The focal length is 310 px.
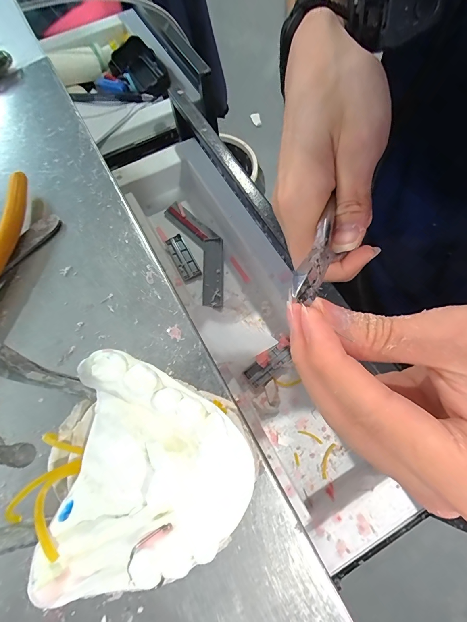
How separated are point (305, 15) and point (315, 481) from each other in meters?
0.339

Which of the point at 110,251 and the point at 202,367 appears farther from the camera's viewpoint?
the point at 110,251

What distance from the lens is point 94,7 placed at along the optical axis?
0.923 m

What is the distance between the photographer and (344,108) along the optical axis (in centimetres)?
15.4

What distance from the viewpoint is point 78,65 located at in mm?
481

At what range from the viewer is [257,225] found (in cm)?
34.4

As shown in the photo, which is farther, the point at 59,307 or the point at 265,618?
the point at 59,307

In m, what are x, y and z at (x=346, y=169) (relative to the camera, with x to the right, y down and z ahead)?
(0.059, -0.074, 0.162)

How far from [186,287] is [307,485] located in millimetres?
231

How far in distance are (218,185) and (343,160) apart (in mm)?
238

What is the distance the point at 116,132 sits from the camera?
41.2 cm

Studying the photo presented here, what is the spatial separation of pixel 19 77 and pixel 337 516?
414 millimetres

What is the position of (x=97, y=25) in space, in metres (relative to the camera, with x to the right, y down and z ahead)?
(-0.228, -0.479, 0.522)

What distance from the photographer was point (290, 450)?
284 millimetres

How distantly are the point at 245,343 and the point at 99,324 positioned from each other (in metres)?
0.178

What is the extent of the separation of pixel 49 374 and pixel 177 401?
55mm

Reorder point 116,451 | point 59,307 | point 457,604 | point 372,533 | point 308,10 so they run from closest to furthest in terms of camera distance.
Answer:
point 116,451, point 59,307, point 308,10, point 372,533, point 457,604

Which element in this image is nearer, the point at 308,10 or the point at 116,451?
the point at 116,451

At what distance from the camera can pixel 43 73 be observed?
238 millimetres

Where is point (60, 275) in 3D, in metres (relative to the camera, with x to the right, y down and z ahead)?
(-0.092, -0.019, 0.165)

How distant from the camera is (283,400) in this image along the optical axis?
0.992ft

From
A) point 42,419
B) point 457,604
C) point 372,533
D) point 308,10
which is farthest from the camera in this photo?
point 457,604

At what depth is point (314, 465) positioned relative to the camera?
28.0 centimetres
